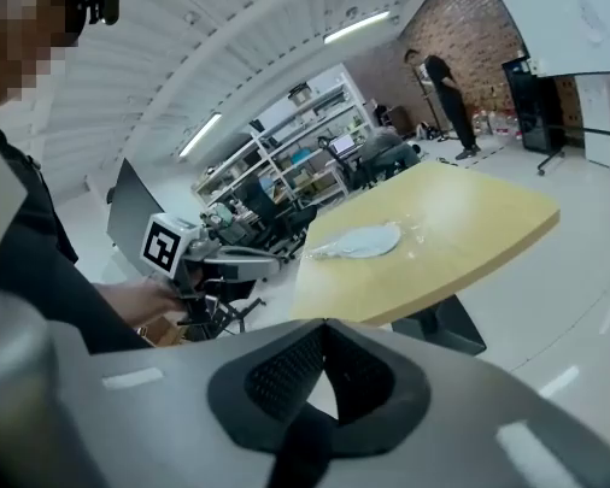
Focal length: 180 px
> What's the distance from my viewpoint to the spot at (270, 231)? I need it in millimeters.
2521 millimeters
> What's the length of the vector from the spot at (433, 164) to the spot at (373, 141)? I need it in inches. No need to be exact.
70 inches
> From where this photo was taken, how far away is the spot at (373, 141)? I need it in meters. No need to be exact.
2.00 meters
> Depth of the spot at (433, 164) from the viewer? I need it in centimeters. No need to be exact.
57 centimeters
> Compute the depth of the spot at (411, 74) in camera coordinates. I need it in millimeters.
2715 millimeters
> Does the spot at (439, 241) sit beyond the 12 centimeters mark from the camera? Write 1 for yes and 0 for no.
1
